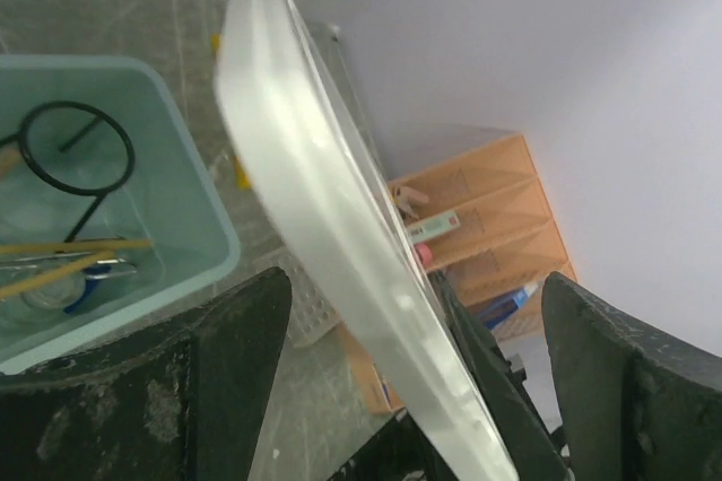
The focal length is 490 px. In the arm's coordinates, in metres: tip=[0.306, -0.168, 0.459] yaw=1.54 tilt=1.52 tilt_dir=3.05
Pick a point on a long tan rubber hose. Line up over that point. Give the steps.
Long tan rubber hose: at (34, 282)
Going straight down, the gripper lands: left of the image
Error right in the image ≈ -0.017 m (measured parallel to the ground, though from here the point appears right of the landing spot)
Error up in the image ≈ 0.088 m
Image right, in the arm's axes = (cos(yaw), sin(yaw)) = (cos(1.54), sin(1.54)) = (0.031, 1.000)
Image up, in the arm's axes = (-sin(yaw), cos(yaw)) = (-1.000, 0.031)
Move = error right * image right + error up * image up = -0.017 * (0.031, 1.000) + 0.088 * (-1.000, 0.031) = (-0.089, -0.014) m
Target = tip + move = (0.306, -0.168) + (-0.089, -0.014) = (0.217, -0.182) m
Length of the move = sqrt((-0.089)^2 + (-0.014)^2) = 0.090 m
Already lined up (within 0.02 m)? 0.090 >= 0.02, so no
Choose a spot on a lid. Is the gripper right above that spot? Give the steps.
Lid: at (320, 187)
Going straight down, the gripper lands: left of the image
Error right in the image ≈ -0.050 m (measured parallel to the ground, though from here the point appears right of the landing spot)
Error up in the image ≈ -0.006 m
Image right, in the arm's axes = (cos(yaw), sin(yaw)) = (cos(1.54), sin(1.54)) = (0.031, 1.000)
Image up, in the arm's axes = (-sin(yaw), cos(yaw)) = (-1.000, 0.031)
Move = error right * image right + error up * image up = -0.050 * (0.031, 1.000) + (-0.006) * (-1.000, 0.031) = (0.004, -0.050) m
Target = tip + move = (0.306, -0.168) + (0.004, -0.050) = (0.310, -0.218) m
Length of the move = sqrt(0.004^2 + (-0.050)^2) = 0.050 m
Lined up (within 0.02 m)? 0.050 >= 0.02, so no
